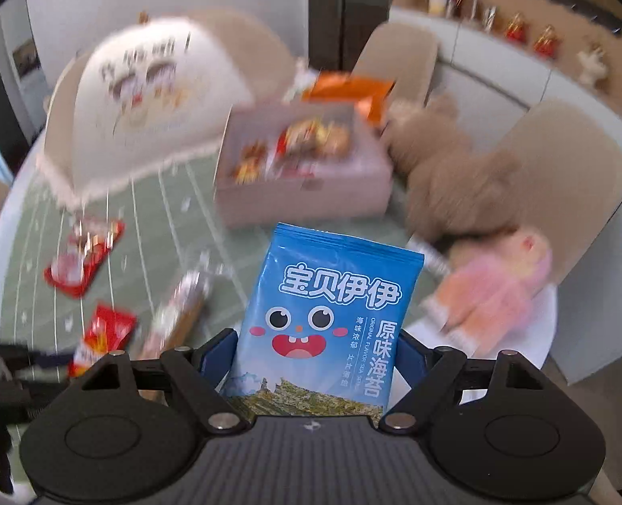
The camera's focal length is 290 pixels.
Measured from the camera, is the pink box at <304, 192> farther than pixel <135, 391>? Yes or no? yes
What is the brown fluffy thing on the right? It looks like a stuffed toy animal.
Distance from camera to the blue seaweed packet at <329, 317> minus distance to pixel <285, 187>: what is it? approximately -20 cm
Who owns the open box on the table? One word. Unknown
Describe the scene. A black gripper holds a snack packet above a table with a green checked cloth. On the table are other packaged snacks, an open box and soft toys. Beige chairs stand around it, with white cabinets behind.
